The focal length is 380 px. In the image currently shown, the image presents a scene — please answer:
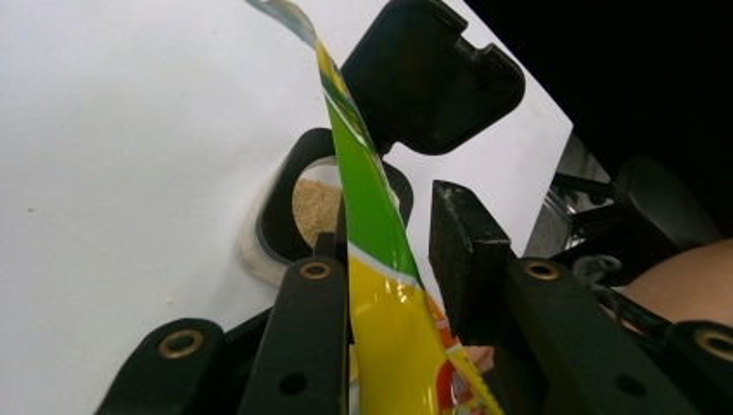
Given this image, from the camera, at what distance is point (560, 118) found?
0.444 meters

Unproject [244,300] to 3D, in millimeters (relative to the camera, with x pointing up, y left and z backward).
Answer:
(-58, 77, -237)

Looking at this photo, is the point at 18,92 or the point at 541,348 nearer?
the point at 541,348

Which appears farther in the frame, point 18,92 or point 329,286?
point 18,92

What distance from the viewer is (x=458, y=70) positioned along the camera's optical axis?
0.161m

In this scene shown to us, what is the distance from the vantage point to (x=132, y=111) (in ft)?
0.764

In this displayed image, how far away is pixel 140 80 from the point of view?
9.42 inches

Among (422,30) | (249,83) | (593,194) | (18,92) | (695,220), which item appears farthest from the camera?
(593,194)

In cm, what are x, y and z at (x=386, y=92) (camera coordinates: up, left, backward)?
(5.6, -0.9, -18.1)

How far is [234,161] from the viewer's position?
0.255 m

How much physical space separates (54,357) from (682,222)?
0.515 m

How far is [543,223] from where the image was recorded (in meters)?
1.351

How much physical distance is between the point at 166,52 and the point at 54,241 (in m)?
0.137

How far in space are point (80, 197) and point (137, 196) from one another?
2.8 centimetres

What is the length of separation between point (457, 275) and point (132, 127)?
0.229 metres

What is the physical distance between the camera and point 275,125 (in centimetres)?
27.5

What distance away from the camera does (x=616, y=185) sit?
1.189 feet

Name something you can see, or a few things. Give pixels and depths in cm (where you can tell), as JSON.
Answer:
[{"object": "container", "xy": [279, 208], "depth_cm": 17.9}, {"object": "pouch", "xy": [381, 215]}]
